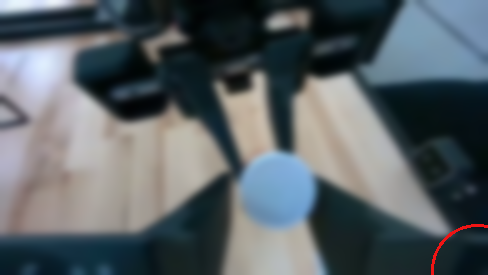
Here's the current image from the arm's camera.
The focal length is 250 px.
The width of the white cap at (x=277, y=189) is 25 millimetres.
